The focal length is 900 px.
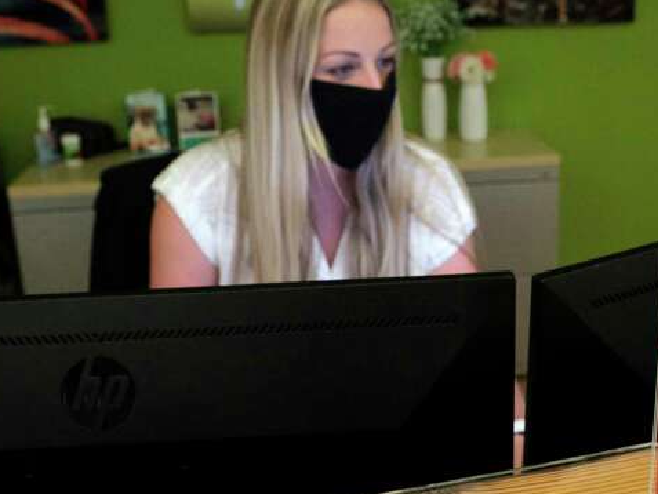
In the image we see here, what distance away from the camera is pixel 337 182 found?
5.16 feet

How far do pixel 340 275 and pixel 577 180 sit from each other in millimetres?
2074

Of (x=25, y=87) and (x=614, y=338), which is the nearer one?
(x=614, y=338)

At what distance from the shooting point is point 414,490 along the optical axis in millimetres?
722

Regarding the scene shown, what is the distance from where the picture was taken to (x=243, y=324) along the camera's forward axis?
685 mm

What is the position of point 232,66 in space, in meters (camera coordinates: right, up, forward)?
(-0.34, 0.64, 3.25)

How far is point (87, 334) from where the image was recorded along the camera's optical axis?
0.68 metres

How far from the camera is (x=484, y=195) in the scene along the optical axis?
9.47 feet

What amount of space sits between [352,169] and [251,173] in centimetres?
17

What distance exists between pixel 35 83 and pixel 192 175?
1.81 metres

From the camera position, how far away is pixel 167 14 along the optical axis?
3186 mm

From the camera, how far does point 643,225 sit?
3491 mm

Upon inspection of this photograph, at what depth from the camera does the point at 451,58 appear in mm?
3211

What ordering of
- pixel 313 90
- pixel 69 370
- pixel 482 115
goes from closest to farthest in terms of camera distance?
pixel 69 370, pixel 313 90, pixel 482 115

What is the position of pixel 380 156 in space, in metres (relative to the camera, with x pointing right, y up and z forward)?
(0.09, 0.16, 1.56)

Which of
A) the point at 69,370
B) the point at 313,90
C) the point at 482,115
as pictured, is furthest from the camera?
the point at 482,115

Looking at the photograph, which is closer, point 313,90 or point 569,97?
point 313,90

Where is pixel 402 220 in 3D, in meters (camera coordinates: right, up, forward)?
(0.13, 0.05, 1.60)

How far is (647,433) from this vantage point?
80 centimetres

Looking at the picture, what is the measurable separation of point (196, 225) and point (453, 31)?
5.87 feet

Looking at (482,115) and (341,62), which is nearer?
(341,62)

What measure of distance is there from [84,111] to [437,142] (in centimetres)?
124

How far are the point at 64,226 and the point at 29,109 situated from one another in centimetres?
64
